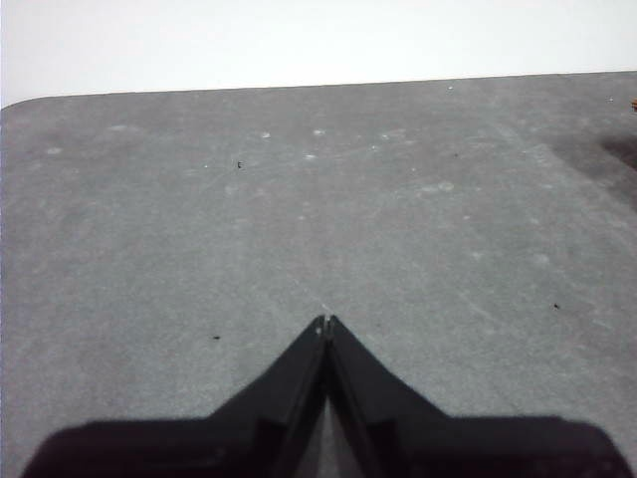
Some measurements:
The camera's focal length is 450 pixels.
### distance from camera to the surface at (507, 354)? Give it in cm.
about 26 centimetres

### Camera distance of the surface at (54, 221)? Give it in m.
about 0.39 metres

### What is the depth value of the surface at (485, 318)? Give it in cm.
about 28 centimetres

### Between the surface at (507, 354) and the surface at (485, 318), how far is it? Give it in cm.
about 3 centimetres

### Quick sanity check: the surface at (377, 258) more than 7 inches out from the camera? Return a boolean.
true

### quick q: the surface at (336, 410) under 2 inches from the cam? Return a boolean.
false

